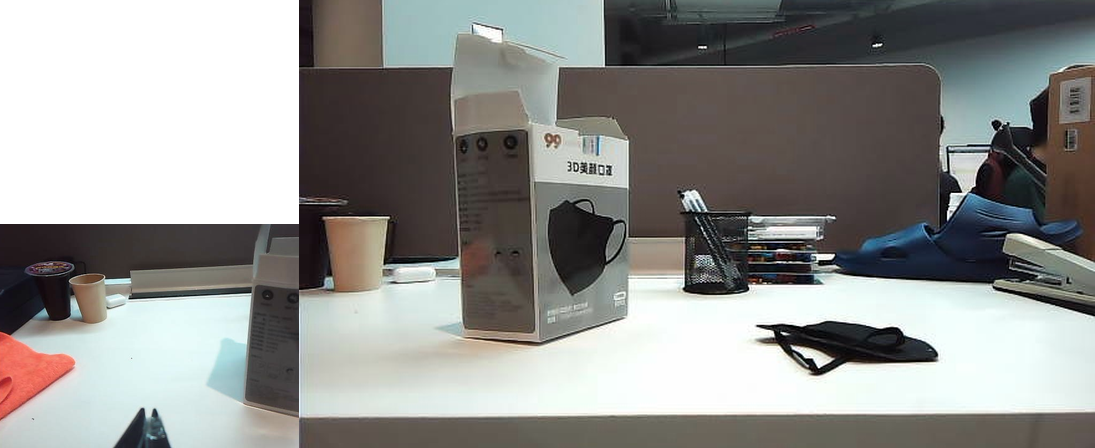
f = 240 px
the orange cloth at (22, 370) less than 80cm from the end effector fingertips
A) No
B) Yes
B) Yes

